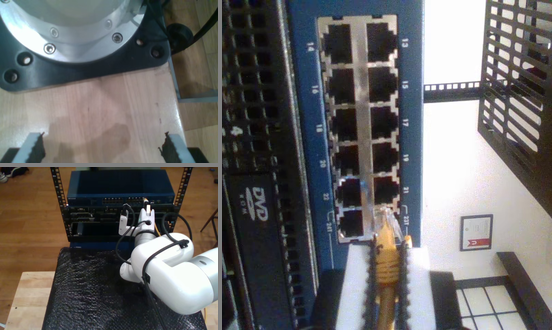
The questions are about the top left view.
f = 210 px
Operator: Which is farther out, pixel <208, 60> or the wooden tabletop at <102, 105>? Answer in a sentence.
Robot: The farther one is pixel <208, 60>.
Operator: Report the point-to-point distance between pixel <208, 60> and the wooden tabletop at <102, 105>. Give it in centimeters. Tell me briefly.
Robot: Around 80 centimetres, point to point.
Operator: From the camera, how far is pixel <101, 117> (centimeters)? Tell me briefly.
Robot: About 17 centimetres.
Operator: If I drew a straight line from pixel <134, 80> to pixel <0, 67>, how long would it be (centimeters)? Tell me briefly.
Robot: Looks like 11 centimetres.
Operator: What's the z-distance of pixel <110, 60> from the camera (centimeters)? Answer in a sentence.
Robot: The camera is 16 centimetres from pixel <110, 60>.
